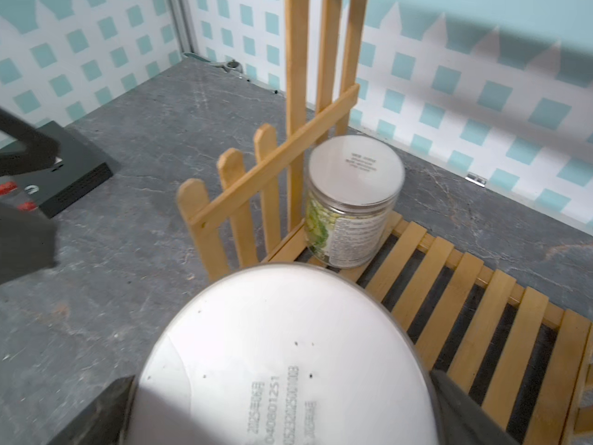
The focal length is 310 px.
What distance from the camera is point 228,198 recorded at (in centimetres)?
22.7

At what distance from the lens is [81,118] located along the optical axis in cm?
52.7

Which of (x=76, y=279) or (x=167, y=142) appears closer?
(x=76, y=279)

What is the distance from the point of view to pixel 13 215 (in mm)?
91

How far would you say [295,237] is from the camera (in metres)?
0.359

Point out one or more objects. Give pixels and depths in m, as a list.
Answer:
- white-lidded jar (353,172): 0.279 m

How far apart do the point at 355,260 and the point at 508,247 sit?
194 mm

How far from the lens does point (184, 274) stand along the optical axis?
35.3cm

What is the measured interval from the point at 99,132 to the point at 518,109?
614mm

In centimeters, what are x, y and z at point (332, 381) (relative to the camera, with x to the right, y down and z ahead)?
(1.0, 4.2, 8.9)

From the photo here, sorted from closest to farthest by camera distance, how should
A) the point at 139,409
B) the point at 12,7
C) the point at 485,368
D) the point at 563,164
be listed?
1. the point at 139,409
2. the point at 485,368
3. the point at 563,164
4. the point at 12,7

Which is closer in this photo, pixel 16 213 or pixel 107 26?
pixel 16 213

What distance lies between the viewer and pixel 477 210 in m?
0.412

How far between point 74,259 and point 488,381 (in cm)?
45.3

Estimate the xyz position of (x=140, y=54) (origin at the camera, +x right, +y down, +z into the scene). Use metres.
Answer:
(-0.322, -0.322, 0.622)

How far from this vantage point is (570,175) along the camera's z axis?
0.411 m

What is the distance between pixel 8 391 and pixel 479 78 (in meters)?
0.608

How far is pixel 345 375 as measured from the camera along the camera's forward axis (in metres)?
0.090
